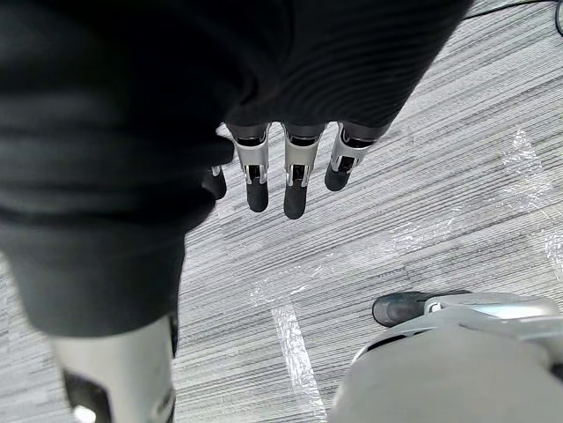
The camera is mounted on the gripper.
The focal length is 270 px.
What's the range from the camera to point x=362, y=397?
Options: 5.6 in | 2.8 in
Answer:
5.6 in
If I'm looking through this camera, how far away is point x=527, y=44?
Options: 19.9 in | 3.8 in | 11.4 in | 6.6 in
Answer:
19.9 in
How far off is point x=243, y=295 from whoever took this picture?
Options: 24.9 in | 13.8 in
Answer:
24.9 in
